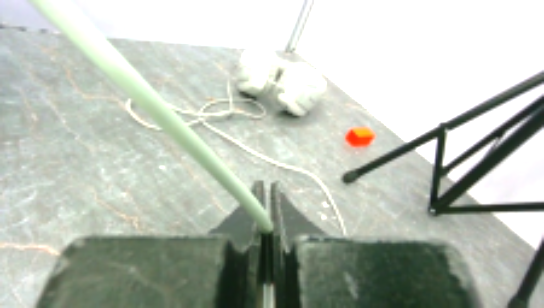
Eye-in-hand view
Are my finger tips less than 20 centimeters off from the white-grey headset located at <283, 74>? nope
